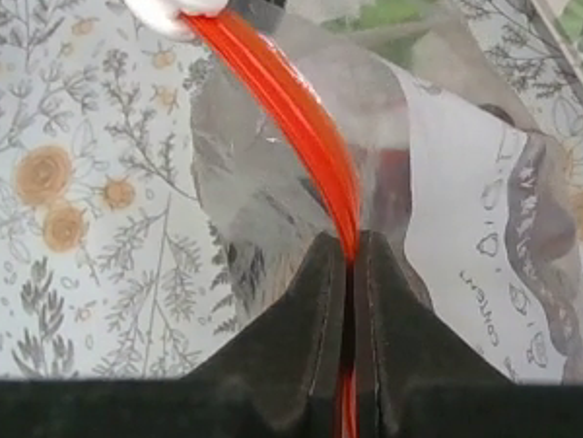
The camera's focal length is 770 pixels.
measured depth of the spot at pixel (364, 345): 9.2 cm
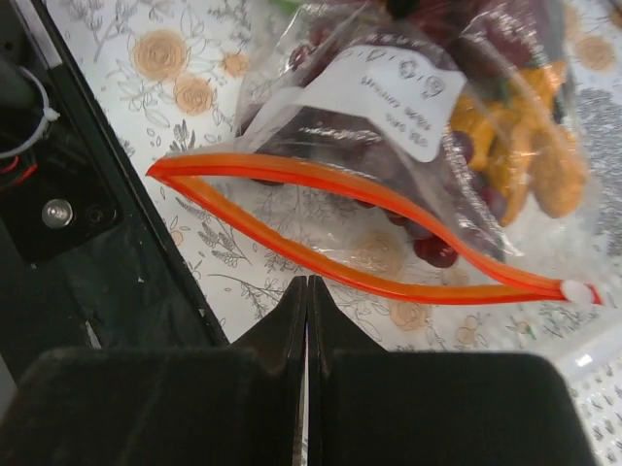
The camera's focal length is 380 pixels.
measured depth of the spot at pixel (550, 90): 22.2 cm
